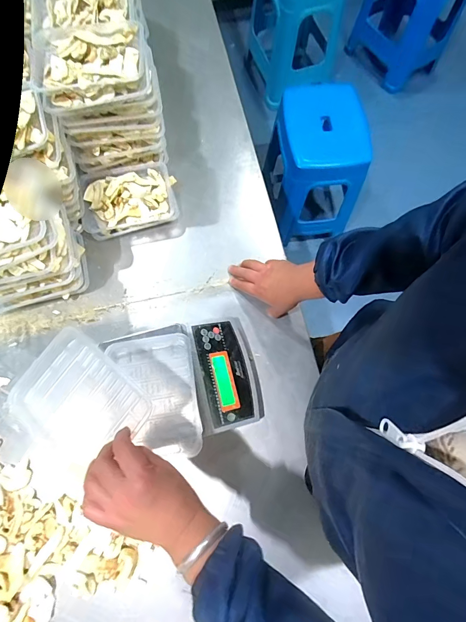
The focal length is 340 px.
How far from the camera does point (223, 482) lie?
572mm

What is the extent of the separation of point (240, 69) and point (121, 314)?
1672 millimetres

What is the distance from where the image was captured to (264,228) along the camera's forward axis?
0.711 metres

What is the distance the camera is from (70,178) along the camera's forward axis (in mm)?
631

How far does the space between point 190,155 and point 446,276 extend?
2.233ft

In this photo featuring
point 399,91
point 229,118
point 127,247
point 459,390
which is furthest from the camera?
point 399,91

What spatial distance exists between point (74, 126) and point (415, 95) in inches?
70.74

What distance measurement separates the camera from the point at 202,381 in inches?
21.54

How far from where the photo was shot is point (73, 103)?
56.5cm

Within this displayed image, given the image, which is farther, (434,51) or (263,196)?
(434,51)

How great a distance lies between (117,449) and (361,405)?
0.895 feet

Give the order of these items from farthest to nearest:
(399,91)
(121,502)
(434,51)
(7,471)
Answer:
(399,91) → (434,51) → (7,471) → (121,502)

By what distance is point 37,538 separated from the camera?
1.725 feet

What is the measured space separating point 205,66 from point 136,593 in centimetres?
110.9

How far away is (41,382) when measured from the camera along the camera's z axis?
47.0 centimetres

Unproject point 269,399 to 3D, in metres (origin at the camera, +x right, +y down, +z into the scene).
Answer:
(0.066, 0.160, 0.609)

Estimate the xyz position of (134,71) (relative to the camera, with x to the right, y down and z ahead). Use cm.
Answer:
(-16.0, -38.6, 54.4)

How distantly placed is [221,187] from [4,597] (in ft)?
2.597

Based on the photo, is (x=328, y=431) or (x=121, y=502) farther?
(x=121, y=502)

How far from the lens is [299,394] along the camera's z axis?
2.020 ft

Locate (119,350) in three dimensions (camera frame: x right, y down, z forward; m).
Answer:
(-0.183, 0.063, 0.542)

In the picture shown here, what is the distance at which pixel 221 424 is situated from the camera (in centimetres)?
53.7

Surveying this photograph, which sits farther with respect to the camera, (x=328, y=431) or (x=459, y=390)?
(x=328, y=431)
